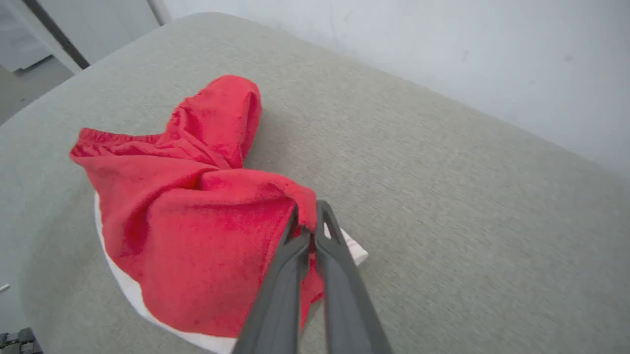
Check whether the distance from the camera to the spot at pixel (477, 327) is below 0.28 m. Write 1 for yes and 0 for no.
1

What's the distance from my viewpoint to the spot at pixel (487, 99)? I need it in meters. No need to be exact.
0.41 m

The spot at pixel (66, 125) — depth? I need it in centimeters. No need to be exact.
30 cm

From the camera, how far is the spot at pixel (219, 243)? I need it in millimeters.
154 mm

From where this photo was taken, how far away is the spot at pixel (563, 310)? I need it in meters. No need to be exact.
0.18 m

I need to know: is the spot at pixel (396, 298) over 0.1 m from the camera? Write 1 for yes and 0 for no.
1

